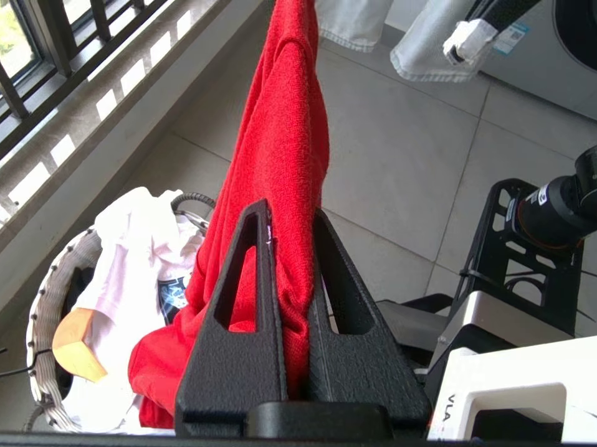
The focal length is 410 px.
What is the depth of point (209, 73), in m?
1.220
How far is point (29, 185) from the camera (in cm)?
78.4
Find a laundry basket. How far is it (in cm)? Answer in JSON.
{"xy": [80, 253], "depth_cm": 68.3}
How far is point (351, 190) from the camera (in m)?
1.193
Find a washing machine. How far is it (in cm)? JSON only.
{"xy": [568, 53], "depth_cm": 124.6}
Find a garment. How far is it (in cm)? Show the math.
Location: (149, 237)
Opposite edges: (78, 297), (164, 318)
Size in pixels = √((164 − 78)² + (318 − 297)²) = 89 px
Actual size ≈ 14.1 cm
Distance = focal length × actual size / size in pixels = 410 × 14.1 / 89 = 65.0 cm
